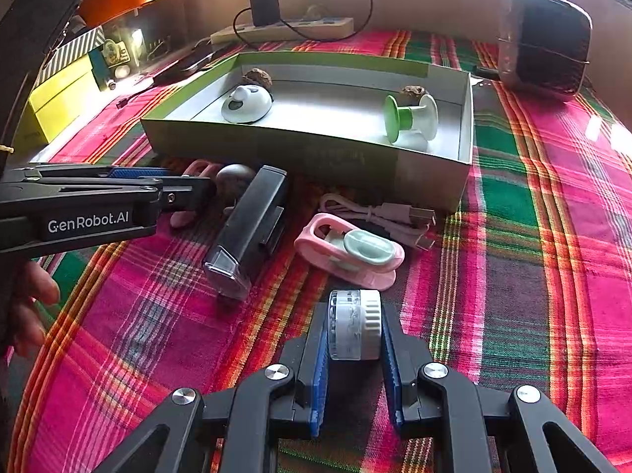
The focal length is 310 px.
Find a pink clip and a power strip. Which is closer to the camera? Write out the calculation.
Pink clip: at (346, 260), depth ≈ 12.9 cm
Power strip: at (327, 28), depth ≈ 39.7 cm
Comparison: 12.9 < 39.7
Closer to the camera: pink clip
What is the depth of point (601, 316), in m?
0.121
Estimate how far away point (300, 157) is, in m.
0.170
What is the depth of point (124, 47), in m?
0.387
